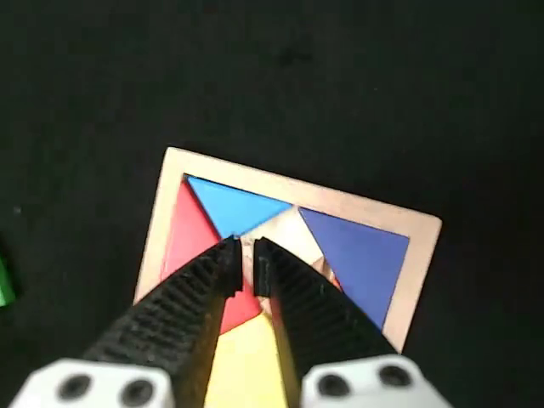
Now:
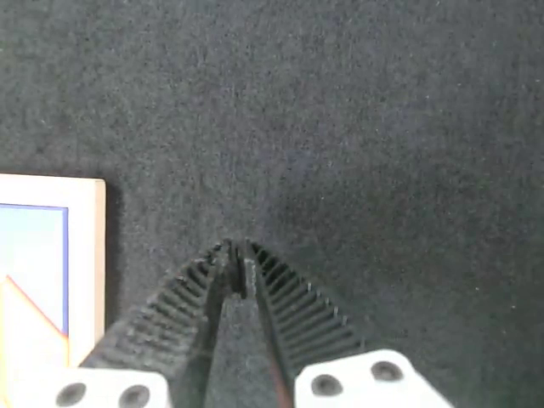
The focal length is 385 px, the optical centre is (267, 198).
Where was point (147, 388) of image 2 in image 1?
on the gripper
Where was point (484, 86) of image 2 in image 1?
out of view
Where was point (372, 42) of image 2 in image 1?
out of view
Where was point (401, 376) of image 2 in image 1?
on the gripper
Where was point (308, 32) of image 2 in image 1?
out of view
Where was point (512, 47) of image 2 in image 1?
out of view
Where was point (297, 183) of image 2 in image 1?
out of view
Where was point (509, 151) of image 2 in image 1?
out of view
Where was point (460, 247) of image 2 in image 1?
out of view
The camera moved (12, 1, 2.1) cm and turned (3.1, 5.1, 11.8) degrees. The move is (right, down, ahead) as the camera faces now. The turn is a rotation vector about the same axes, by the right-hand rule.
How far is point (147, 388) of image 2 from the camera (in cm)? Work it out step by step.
Same point in image 1: it moves with the camera, so can't triangulate
Depth by eye ≈ 7.3 cm
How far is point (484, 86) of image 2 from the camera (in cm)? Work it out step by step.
Same point in image 1: out of view, so can't triangulate
Depth by eye ≈ 14.1 cm
